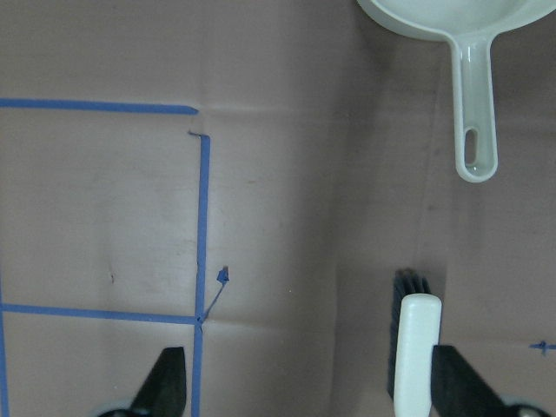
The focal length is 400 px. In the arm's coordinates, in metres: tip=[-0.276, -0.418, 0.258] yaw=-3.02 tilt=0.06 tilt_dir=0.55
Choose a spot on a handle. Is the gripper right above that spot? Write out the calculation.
Handle: at (473, 103)
Spot straight below the gripper: (307, 227)
Offset right in the picture ≈ 0.141 m
Offset up in the picture ≈ 0.119 m
Picture right, in the arm's axes = (cos(yaw), sin(yaw)) = (cos(-3.02), sin(-3.02)) = (-0.993, -0.121)
Picture up, in the arm's axes = (-sin(yaw), cos(yaw)) = (0.121, -0.993)
Move = offset right * picture right + offset up * picture up = 0.141 * (-0.993, -0.121) + 0.119 * (0.121, -0.993) = (-0.126, -0.135) m
New position = tip + move = (-0.276, -0.418) + (-0.126, -0.135) = (-0.402, -0.553) m
Length of the move = sqrt((-0.126)^2 + (-0.135)^2) = 0.185 m
Lined up (within 0.02 m)? 0.185 >= 0.02, so no
